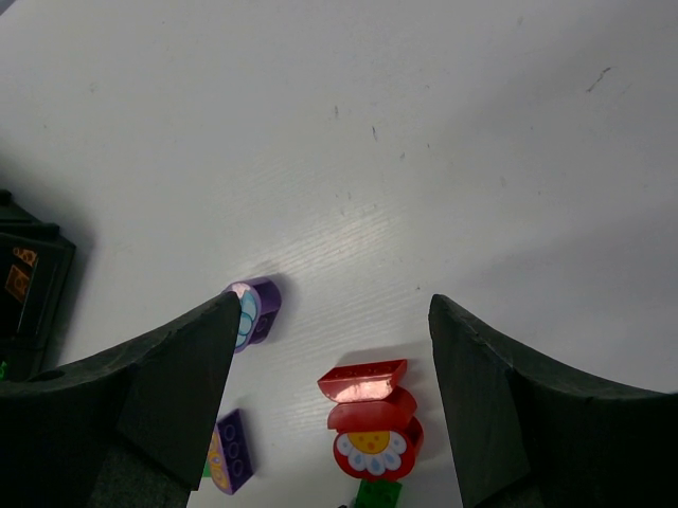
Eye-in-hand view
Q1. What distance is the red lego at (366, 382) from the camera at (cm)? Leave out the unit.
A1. 29.9

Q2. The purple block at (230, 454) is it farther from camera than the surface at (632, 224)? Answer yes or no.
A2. yes

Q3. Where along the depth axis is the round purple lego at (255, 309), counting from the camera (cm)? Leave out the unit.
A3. 33.0

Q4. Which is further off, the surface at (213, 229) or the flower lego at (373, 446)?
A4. surface at (213, 229)

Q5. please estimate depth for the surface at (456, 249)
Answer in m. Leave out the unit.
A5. 0.301

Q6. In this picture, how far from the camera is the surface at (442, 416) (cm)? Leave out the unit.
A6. 31.2

